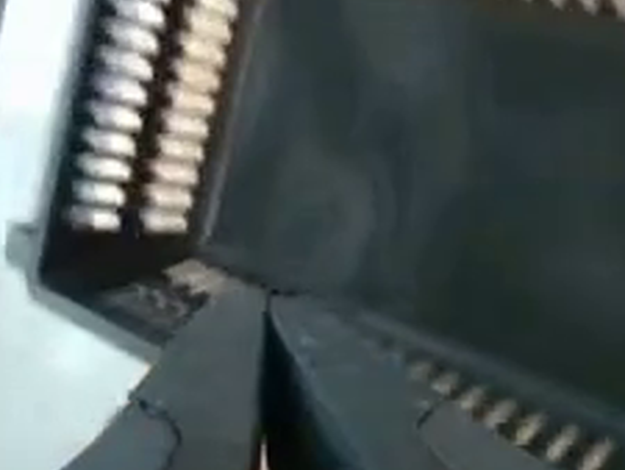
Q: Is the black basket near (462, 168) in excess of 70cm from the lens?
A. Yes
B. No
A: B. No
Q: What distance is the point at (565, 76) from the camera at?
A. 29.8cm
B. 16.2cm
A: A. 29.8cm
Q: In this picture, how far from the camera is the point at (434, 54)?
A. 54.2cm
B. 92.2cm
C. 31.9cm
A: C. 31.9cm
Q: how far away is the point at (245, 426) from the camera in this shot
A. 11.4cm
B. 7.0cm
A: B. 7.0cm
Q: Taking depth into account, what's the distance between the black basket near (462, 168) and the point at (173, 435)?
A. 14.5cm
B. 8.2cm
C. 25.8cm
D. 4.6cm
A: C. 25.8cm
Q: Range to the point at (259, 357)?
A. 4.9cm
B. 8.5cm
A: B. 8.5cm
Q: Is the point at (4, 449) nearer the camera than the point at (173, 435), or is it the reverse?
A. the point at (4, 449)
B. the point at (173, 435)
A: B. the point at (173, 435)
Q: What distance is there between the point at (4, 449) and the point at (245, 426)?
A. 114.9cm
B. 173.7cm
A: B. 173.7cm
